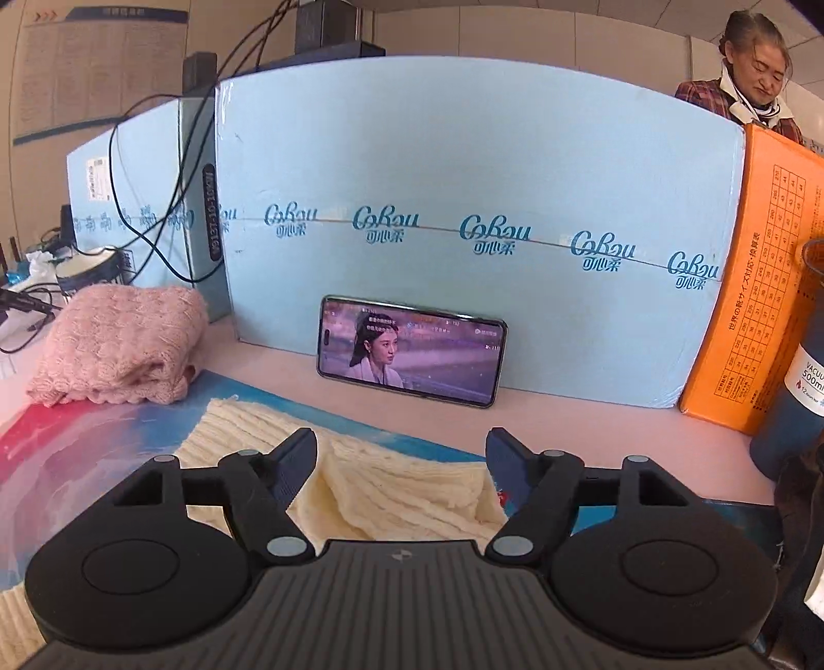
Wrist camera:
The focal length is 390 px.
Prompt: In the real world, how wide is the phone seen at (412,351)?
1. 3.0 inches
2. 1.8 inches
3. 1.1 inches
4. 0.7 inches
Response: 1. 3.0 inches

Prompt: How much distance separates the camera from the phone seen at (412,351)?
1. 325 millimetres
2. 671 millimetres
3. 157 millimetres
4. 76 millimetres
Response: 1. 325 millimetres

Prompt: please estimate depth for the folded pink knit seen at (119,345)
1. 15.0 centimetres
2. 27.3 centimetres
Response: 2. 27.3 centimetres

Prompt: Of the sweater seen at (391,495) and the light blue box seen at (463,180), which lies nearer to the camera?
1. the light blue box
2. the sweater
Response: 2. the sweater

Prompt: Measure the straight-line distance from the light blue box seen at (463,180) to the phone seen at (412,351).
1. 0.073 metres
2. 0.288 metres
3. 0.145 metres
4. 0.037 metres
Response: 3. 0.145 metres

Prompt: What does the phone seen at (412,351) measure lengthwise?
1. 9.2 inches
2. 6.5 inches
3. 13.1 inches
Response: 2. 6.5 inches

